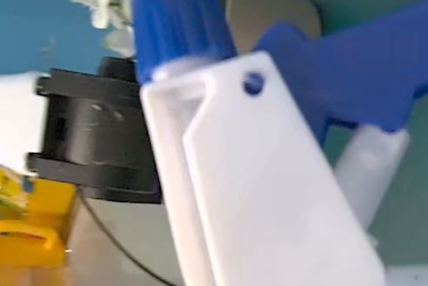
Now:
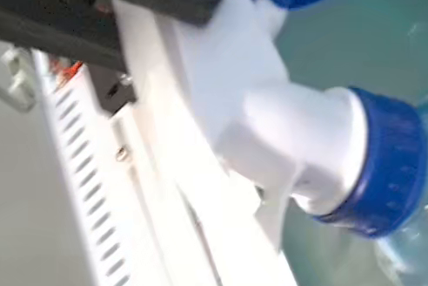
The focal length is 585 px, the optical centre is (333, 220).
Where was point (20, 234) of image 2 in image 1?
out of view
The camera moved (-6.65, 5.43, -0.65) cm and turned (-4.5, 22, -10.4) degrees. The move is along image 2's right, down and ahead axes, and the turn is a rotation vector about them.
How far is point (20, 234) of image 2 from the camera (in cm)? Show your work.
Same point in image 1: out of view, so can't triangulate
Depth ~ 43.8 cm
